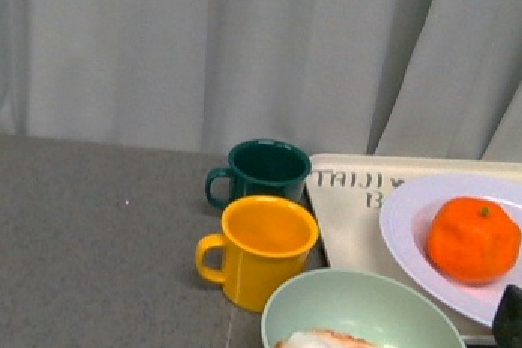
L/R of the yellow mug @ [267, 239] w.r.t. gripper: Right
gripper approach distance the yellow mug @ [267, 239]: 0.338 m
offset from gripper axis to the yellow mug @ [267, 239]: Right: 0.060 m, down: 0.220 m
